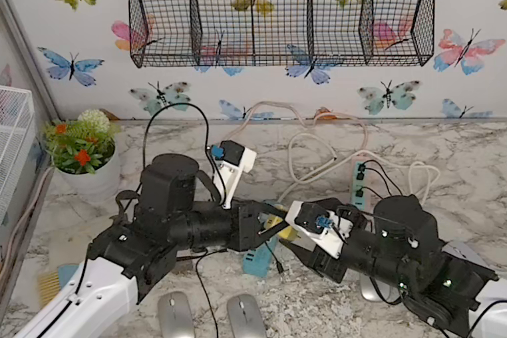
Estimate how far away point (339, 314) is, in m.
0.925
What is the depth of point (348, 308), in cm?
93.3
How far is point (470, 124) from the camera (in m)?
1.241
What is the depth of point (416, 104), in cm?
124.1
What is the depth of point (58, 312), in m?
0.488
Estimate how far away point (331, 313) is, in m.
0.929
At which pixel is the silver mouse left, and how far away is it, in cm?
(175, 310), 90.9 cm
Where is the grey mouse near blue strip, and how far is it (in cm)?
(248, 327), 88.9 cm
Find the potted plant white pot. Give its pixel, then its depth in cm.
(74, 184), 102.5 cm
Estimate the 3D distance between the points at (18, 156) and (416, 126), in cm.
88.2
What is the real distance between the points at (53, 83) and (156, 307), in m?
0.602
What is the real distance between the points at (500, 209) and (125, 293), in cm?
84.6
